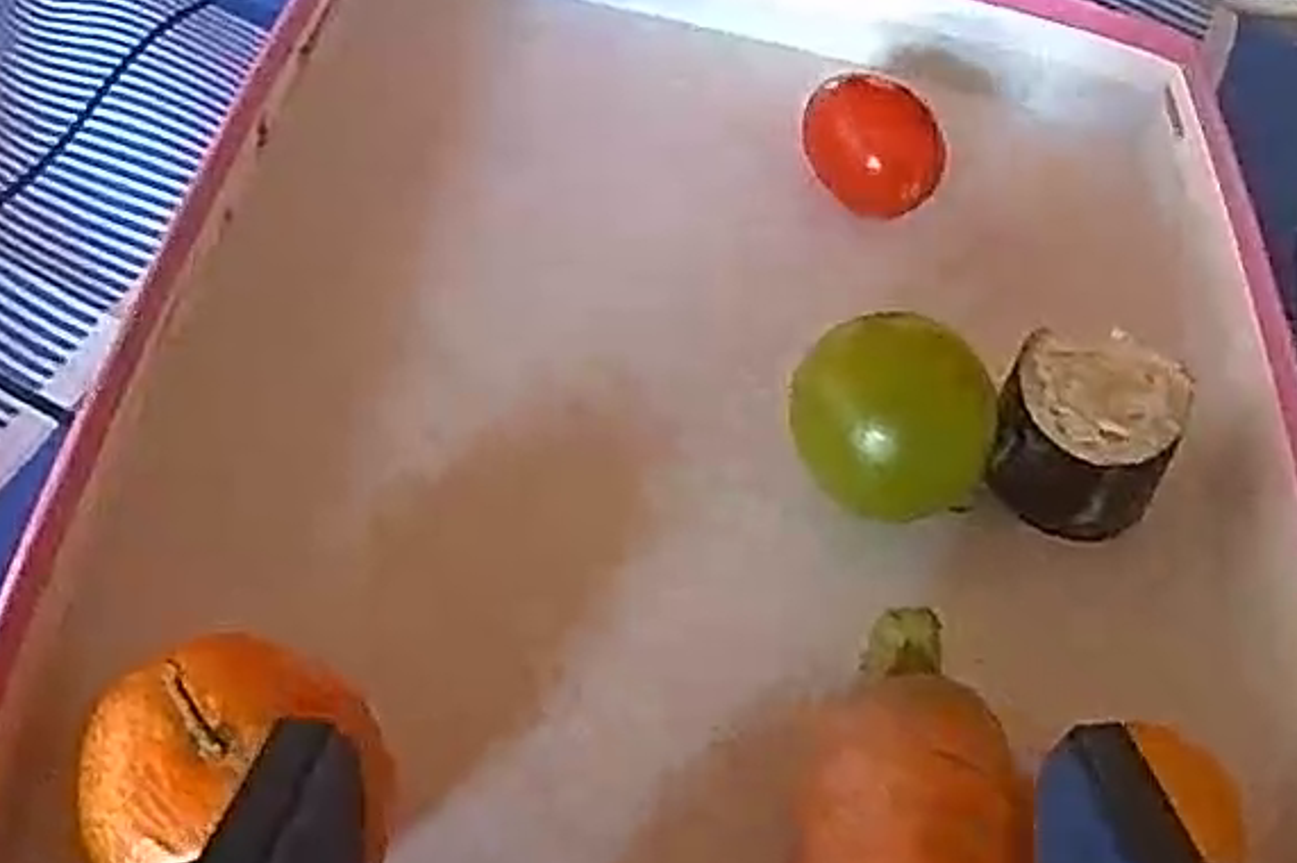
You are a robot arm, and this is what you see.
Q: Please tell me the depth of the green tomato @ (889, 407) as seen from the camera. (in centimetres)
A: About 21.1 cm.
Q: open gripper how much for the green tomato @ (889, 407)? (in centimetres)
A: That'd be about 3.2 cm.
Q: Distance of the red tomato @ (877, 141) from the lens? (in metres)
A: Depth: 0.265 m.
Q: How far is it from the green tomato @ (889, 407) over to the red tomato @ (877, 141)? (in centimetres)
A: Around 7.3 cm, point to point.
